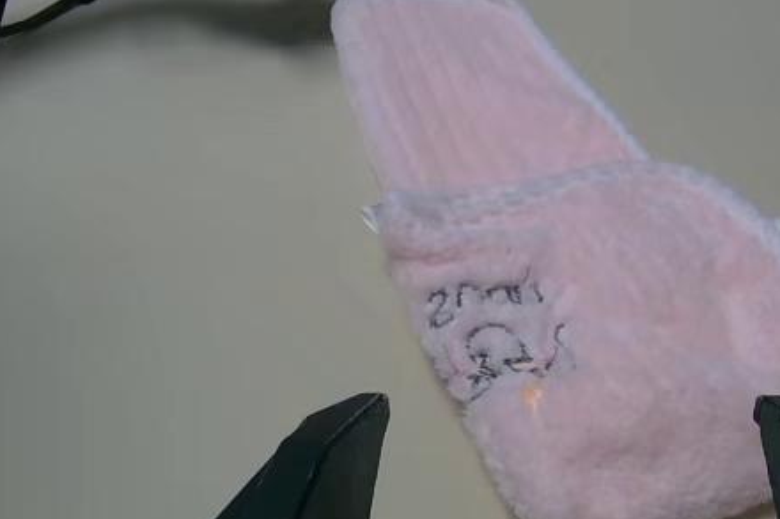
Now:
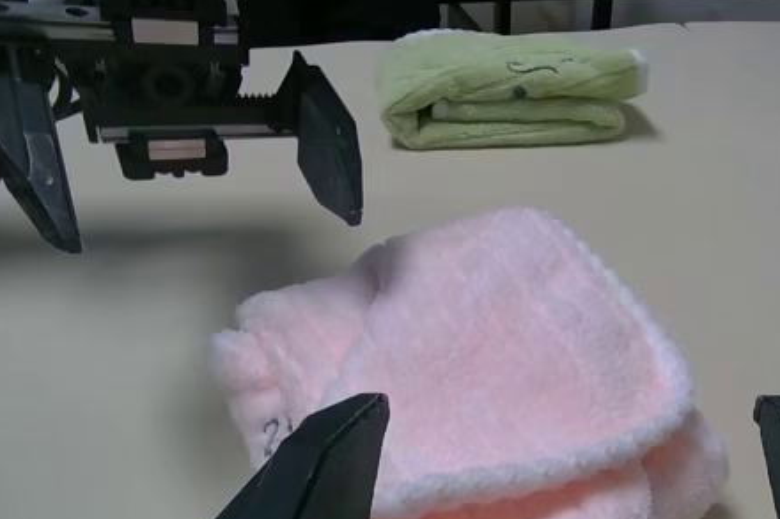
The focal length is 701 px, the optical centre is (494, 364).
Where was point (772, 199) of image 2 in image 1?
[746, 14]
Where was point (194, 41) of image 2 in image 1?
out of view
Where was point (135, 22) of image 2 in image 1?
out of view
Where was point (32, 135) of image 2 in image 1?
out of view
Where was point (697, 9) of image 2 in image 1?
out of view
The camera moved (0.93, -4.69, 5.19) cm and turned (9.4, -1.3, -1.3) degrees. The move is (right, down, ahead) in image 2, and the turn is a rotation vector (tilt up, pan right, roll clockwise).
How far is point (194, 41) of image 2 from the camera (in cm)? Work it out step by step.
Match in image 1: out of view, so can't triangulate
Depth ≈ 22.6 cm
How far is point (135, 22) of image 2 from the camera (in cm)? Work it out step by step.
Match in image 1: out of view, so can't triangulate
Depth ≈ 21.6 cm
